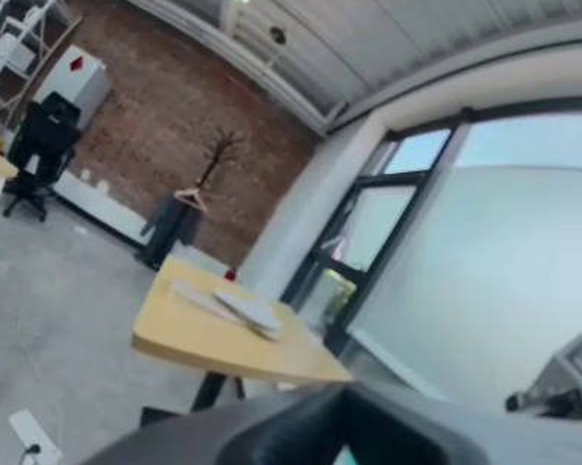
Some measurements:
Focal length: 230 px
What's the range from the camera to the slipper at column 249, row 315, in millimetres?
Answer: 661 millimetres
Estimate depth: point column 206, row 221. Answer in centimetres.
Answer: 296.0 centimetres
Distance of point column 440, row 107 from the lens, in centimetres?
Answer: 156.4 centimetres
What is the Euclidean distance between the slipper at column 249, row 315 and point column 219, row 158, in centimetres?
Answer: 243.5 centimetres
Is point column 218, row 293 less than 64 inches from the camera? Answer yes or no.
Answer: yes
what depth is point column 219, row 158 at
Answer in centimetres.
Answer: 270.1 centimetres
